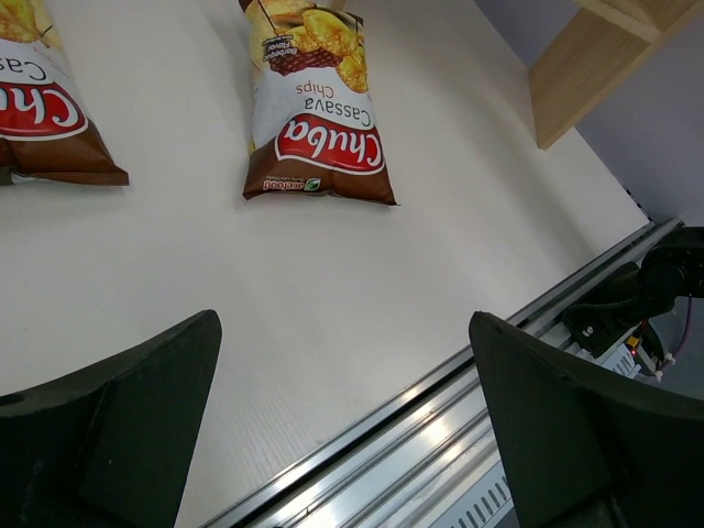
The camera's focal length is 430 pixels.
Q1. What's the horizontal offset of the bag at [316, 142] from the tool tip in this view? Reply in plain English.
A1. 1.5 inches to the left, roughly.

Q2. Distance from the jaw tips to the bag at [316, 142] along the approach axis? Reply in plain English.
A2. The bag at [316, 142] is 12.1 inches ahead.

